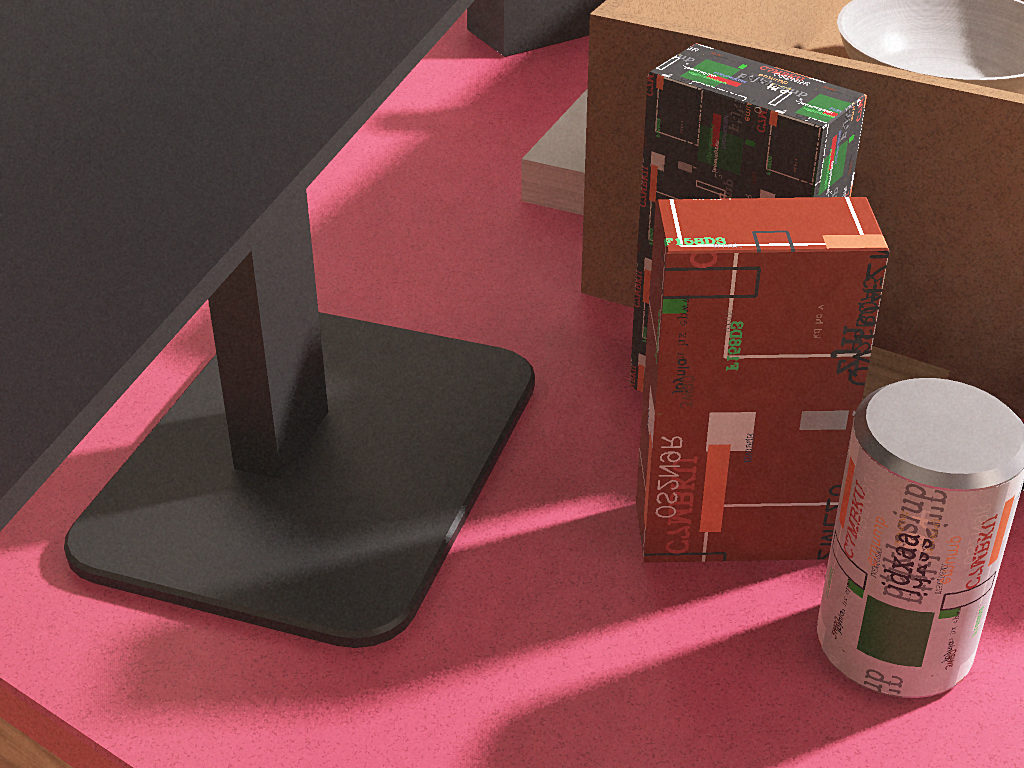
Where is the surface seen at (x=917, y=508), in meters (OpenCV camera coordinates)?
(0.150, 0.046, 0.541)

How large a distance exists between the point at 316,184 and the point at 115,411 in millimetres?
249

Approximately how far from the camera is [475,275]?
33.89 inches

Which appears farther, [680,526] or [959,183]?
[959,183]

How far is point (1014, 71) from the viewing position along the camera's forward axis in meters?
1.04

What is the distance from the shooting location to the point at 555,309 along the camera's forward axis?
83.3cm

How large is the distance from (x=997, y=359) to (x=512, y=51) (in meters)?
0.49

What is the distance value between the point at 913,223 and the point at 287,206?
0.31m

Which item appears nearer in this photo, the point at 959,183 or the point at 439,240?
the point at 959,183

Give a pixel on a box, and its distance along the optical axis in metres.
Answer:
[753, 373], 0.604 metres

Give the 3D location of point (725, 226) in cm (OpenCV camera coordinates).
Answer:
(8.5, -6.3, 58.2)

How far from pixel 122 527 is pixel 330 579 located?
0.10 meters

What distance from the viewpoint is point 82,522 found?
2.221 feet

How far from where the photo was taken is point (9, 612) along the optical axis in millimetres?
645

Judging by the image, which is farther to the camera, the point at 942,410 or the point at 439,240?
the point at 439,240

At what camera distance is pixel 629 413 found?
75.7 centimetres

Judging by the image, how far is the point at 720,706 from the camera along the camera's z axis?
603mm

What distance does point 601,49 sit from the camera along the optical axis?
75.1 centimetres

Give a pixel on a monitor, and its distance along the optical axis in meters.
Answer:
[144,236], 0.516 meters
